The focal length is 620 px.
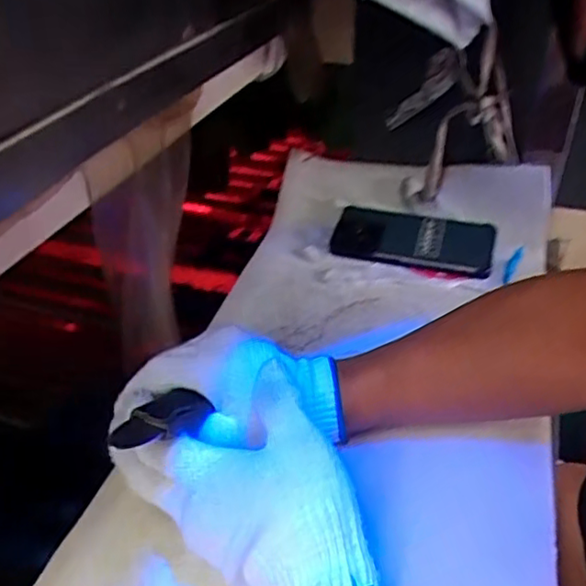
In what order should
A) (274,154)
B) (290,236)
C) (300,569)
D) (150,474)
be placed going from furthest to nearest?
1. (274,154)
2. (290,236)
3. (150,474)
4. (300,569)

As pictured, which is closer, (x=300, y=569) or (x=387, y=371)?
(x=300, y=569)

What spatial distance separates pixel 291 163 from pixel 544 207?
0.951 ft

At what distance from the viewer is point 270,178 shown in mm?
898

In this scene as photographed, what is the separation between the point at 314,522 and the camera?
0.33m

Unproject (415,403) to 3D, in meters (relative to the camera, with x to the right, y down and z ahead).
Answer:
(0.088, 0.079, 0.446)

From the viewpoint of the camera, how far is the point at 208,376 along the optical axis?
41.5 cm

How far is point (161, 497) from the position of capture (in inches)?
14.41

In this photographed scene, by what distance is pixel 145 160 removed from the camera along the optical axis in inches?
17.05

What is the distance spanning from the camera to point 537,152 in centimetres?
62.8

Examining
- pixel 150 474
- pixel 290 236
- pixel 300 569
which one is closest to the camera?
pixel 300 569

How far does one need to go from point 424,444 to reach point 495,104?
32.5 centimetres

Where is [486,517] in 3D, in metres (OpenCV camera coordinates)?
(0.135, 0.156, 0.434)

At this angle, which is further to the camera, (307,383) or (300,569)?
(307,383)

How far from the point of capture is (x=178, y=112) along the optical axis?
453 millimetres

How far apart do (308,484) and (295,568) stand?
4.2cm

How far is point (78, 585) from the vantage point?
14.87 inches

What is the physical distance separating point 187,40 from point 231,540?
0.34 meters

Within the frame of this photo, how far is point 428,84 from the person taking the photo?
2.020ft

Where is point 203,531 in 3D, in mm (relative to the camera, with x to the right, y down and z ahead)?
(-49, 131, 344)

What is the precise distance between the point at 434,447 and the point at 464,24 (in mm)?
332

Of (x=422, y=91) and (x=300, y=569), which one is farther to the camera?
(x=422, y=91)

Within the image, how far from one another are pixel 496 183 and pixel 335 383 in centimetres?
33.0
